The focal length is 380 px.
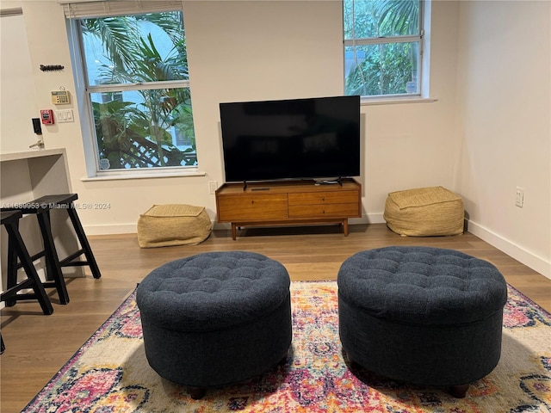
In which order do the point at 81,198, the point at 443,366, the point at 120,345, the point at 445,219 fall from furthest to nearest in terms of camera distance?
the point at 81,198, the point at 445,219, the point at 120,345, the point at 443,366

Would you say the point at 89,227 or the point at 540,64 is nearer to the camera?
the point at 540,64

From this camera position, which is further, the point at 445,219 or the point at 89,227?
the point at 89,227

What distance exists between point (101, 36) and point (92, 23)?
14 cm

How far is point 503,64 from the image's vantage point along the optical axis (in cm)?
282

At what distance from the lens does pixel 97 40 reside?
154 inches

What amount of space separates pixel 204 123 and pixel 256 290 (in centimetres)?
271

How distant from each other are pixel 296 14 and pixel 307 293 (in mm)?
2642

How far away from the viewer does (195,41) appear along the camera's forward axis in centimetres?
365

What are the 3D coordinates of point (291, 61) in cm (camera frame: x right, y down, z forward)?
(15, -138, 365)

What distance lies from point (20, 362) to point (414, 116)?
3570 mm

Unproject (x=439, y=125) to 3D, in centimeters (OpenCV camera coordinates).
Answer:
(160, -79, 373)

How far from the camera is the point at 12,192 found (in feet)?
8.10

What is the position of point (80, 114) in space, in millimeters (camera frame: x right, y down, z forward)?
(-1961, -922, 3848)

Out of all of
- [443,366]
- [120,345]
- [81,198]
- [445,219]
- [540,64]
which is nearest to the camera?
[443,366]

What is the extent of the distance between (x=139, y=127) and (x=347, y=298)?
335 cm

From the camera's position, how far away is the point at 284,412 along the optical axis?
136 centimetres

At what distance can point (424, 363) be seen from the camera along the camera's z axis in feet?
4.30

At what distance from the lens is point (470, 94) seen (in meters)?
3.38

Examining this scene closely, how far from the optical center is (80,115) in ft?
12.6

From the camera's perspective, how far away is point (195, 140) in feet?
13.1

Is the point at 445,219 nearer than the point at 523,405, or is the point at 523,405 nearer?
the point at 523,405

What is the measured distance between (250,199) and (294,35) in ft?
5.26
